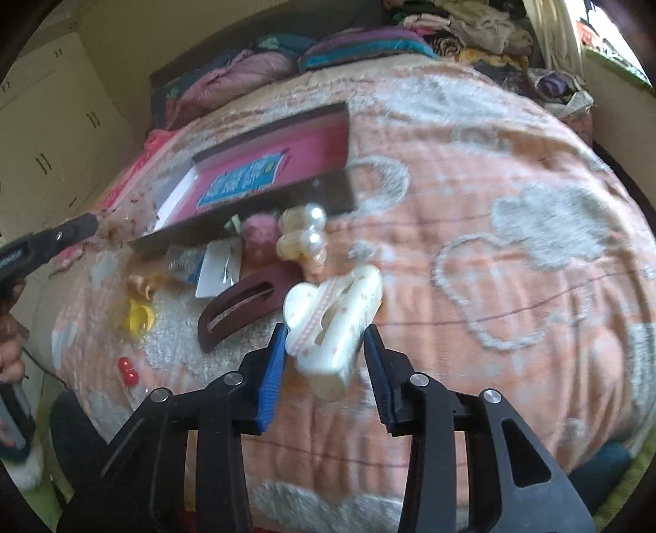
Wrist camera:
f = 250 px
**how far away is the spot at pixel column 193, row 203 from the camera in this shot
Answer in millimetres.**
The depth is 326 millimetres.

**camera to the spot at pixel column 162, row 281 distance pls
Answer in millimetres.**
Around 237 millimetres.

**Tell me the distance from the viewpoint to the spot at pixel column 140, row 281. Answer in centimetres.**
Close to 22.5 centimetres.

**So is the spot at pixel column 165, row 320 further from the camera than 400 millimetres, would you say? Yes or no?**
no

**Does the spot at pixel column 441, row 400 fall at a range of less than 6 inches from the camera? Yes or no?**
yes

